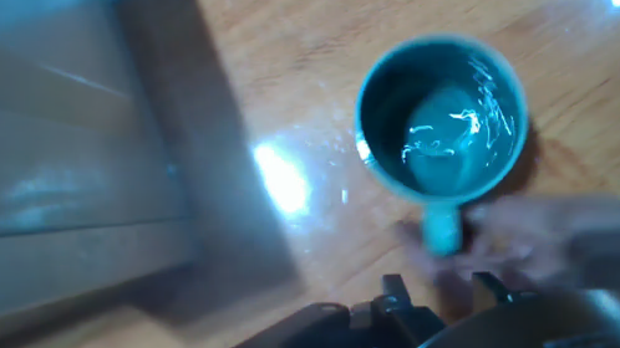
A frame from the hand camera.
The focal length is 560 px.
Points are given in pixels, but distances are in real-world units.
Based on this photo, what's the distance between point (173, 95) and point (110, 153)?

Roughly 11.8 cm in a straight line.

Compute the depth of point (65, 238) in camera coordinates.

22.8 cm.

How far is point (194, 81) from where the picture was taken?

Estimated at 39.9 cm.

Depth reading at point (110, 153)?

Depth: 29.2 cm.

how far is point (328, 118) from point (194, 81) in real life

Roughly 9.8 cm.

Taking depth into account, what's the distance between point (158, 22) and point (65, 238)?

That's roughly 22.3 cm.

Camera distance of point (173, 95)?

40.1 cm, roughly.

